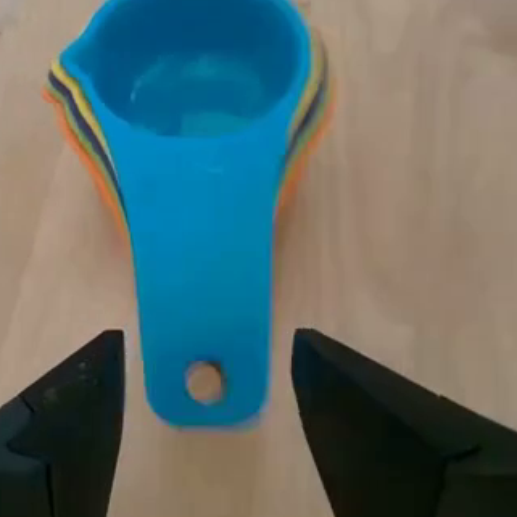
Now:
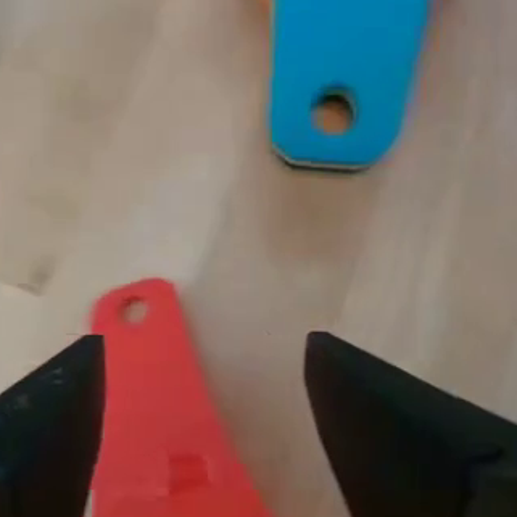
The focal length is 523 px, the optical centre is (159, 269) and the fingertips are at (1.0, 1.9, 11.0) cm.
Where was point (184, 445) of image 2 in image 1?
out of view
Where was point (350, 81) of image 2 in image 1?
[216, 353]
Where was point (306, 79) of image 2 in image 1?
[175, 352]
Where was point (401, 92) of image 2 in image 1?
[263, 357]
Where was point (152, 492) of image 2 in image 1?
out of view
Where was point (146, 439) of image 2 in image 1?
out of view
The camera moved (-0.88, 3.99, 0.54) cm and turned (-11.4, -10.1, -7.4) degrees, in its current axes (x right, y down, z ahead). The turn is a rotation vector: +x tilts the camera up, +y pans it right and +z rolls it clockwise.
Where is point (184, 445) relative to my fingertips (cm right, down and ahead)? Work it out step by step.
In image 1: out of view, so can't triangulate
Estimated depth ≈ 14.4 cm
Right of the camera = (x - centre x) × depth / focal length = (184 - 159) × 14.4 / 523 = 0.7 cm
Down from the camera = (y - centre y) × depth / focal length = (445 - 269) × 14.4 / 523 = 4.8 cm
Offset = (right, down, depth) - fingertips = (0.7, 4.8, 14.4) - (1.0, 1.9, 11.0) = (-0.3, 2.9, 3.4) cm
Between the fingers? no
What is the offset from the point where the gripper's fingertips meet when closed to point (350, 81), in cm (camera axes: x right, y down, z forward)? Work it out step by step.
In image 1: (216, 353)
Lens distortion: small
Corrected for the turn = (216, 353) rotated by (11.4, 10.1, 7.4) degrees = (306, 262)
Disparity in y = 262 - 81 = 181 px
Pixels from centre = 262 - 269 = -7 px
Depth = (focal length × move down - pixels from centre × move ahead) / disparity = (523 × 3.99 - (-7) × 0.54) / 181 = (2086.77 - (-3.78)) / 181 = 2090.55 / 181 = 11.6 cm
Right of the camera = (x - centre x) × depth / focal length = (350 - 159) × 11.6 / 523 = 4.2 cm
Down from the camera = (y - centre y) × depth / focal length = (81 - 269) × 11.6 / 523 = -4.2 cm
Offset = (right, down, depth) - fingertips = (4.2, -4.2, 11.6) - (1.0, 1.9, 11.0) = (3.2, -6.1, 0.6) cm
Between the fingers? no
